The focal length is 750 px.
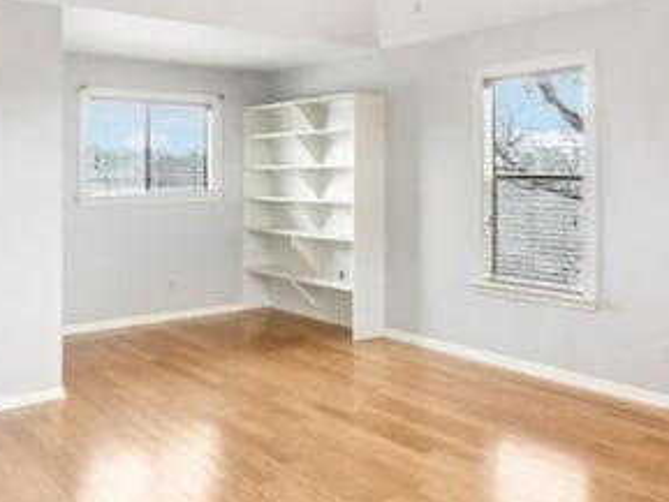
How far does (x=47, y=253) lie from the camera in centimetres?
468

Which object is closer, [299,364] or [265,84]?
[299,364]

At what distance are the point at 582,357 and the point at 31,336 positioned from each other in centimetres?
336

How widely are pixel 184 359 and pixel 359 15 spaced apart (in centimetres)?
288

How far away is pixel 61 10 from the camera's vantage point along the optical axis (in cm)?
457

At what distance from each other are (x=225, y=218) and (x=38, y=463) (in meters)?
3.88

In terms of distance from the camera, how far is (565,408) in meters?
4.30

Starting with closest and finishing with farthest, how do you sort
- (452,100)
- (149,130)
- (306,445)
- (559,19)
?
(306,445) < (559,19) < (452,100) < (149,130)

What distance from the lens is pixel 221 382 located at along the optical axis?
5.09 meters

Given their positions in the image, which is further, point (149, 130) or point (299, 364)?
point (149, 130)

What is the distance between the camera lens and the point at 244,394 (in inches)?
189

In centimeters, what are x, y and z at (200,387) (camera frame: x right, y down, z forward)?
(-84, 86, 498)

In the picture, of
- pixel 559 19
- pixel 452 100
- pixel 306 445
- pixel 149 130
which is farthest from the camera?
pixel 149 130

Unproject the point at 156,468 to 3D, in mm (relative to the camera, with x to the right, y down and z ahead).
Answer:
(-810, 998, 3669)

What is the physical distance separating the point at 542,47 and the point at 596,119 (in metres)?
0.66

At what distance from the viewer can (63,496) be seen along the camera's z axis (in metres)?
3.40

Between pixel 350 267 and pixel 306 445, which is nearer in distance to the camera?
pixel 306 445

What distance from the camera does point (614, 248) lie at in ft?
14.6

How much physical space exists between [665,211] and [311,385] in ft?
8.08

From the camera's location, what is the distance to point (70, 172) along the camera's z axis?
650 cm

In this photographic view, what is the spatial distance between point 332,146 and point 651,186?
327cm

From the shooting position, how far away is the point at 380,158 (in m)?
6.12

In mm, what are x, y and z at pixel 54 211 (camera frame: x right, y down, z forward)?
(-1659, -251, 4671)
